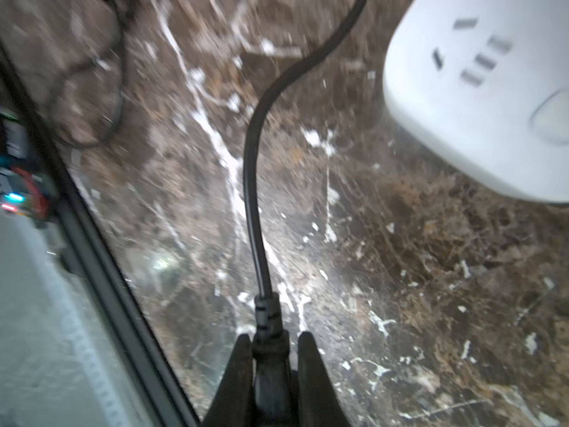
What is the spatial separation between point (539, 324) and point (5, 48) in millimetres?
542

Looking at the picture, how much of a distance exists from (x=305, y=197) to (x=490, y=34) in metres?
0.103

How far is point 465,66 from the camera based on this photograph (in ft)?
0.314

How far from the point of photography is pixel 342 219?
14.7cm

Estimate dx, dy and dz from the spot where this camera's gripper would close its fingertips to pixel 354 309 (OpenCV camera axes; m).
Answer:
(0.046, 0.005, 0.055)

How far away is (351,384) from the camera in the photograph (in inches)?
6.11

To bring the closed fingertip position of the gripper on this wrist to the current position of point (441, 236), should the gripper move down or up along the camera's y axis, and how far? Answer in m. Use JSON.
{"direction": "up", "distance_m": 0.039}

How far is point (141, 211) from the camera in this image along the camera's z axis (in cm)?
21.3

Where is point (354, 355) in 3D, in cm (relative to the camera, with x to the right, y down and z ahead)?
(4.4, 8.3, 15.3)

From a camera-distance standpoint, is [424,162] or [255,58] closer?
[424,162]

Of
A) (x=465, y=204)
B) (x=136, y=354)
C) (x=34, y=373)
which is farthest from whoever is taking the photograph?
(x=34, y=373)

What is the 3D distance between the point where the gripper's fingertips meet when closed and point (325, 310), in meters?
0.069

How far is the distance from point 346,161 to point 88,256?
279 mm

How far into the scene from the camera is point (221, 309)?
7.46 inches

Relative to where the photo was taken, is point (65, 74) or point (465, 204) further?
point (65, 74)

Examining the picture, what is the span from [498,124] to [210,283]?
0.191m

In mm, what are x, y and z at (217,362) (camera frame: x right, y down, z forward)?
(-56, 115, 197)

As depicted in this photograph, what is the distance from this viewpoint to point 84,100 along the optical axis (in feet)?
0.748

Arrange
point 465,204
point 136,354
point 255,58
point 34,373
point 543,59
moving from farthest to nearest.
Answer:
1. point 34,373
2. point 136,354
3. point 255,58
4. point 465,204
5. point 543,59

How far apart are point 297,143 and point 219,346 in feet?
0.530

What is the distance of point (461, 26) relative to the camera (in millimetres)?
95

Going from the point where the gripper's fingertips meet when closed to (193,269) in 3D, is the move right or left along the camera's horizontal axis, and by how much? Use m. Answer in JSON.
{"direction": "left", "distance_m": 0.073}

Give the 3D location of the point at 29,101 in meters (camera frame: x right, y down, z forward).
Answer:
(-0.301, -0.123, 0.267)

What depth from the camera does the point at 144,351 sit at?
0.751ft

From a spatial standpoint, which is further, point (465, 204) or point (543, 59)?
point (465, 204)

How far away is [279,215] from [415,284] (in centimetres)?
8.8

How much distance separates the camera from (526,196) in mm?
97
